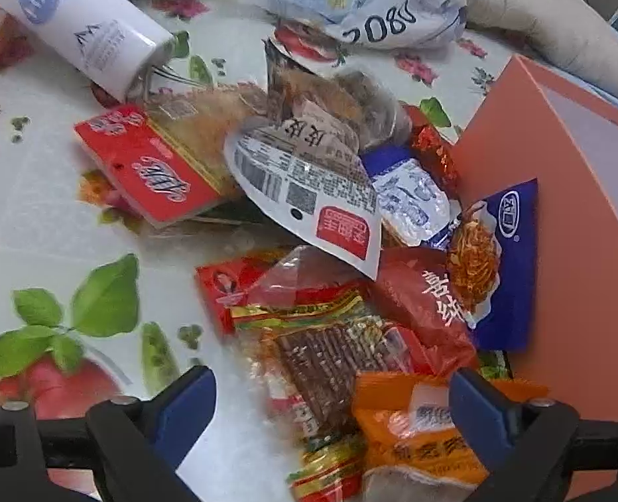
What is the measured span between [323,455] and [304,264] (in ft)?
0.320

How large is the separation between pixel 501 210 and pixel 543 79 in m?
0.144

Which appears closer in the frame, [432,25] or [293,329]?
[293,329]

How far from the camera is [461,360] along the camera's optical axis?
26.6 centimetres

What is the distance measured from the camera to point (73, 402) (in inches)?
7.87

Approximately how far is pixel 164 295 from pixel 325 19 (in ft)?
1.118

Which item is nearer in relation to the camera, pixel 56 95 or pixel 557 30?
pixel 56 95

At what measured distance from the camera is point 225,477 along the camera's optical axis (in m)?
0.204

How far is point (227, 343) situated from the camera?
0.247 m

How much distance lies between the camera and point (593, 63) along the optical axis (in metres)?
0.711

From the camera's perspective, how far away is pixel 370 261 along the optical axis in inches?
11.16

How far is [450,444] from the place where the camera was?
205mm

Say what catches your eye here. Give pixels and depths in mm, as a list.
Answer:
- fruit-print cloth (24, 256): 234 mm

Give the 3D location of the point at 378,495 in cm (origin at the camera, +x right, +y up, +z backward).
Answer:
(2.8, -10.3, -19.0)

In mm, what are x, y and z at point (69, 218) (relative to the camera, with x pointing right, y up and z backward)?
(-136, 19, -258)

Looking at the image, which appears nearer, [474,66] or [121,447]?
[121,447]

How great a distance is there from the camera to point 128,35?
0.942ft

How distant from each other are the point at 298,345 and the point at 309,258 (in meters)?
0.048
